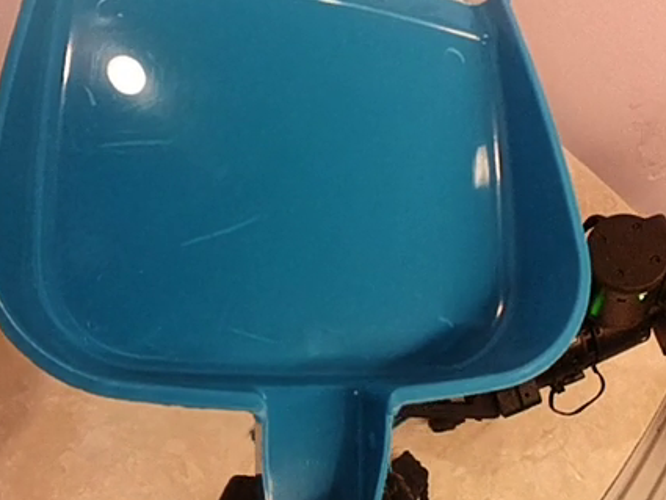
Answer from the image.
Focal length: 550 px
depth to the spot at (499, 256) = 4.9 in
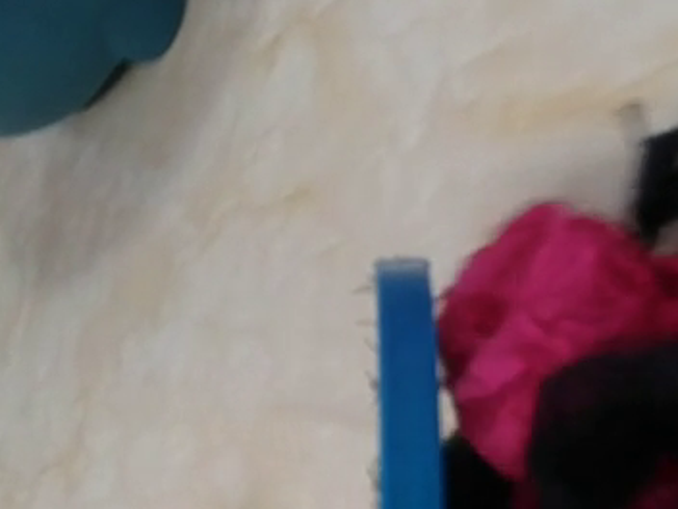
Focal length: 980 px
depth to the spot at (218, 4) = 13.9 in
